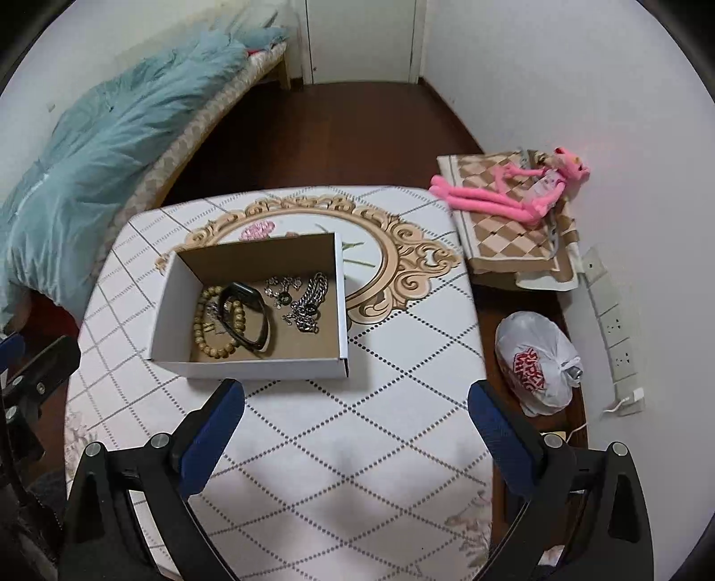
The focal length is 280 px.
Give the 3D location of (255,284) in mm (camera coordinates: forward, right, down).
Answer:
(298, -113, -22)

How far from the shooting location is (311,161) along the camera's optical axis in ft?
3.71

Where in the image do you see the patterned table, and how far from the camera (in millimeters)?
(357, 447), 225 millimeters

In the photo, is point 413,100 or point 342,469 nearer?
point 342,469

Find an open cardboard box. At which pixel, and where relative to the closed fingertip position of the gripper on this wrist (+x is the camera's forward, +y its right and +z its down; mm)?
[170,309], offset (100, -185, -32)

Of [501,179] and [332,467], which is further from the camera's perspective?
[501,179]

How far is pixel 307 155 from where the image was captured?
1156 mm

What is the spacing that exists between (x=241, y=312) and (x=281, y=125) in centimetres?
152.4

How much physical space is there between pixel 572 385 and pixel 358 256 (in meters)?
0.64

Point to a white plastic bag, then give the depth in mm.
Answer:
[536, 362], 504 mm

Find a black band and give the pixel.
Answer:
[248, 313]

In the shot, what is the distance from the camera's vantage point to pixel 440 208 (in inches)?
14.05

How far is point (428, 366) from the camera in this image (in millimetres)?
259

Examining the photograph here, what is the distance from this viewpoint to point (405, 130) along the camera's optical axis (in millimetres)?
1281

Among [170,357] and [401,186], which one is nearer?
[170,357]

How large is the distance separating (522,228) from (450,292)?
0.53 m

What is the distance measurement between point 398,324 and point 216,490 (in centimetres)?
25.5

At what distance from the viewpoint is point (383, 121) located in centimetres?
133.1

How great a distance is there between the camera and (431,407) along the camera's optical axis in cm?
24.0

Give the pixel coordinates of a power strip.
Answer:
(612, 322)

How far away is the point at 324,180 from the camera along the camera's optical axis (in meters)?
1.06

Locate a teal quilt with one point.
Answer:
[89,157]

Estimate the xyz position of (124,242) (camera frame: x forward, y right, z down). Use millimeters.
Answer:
(346, -403, -108)
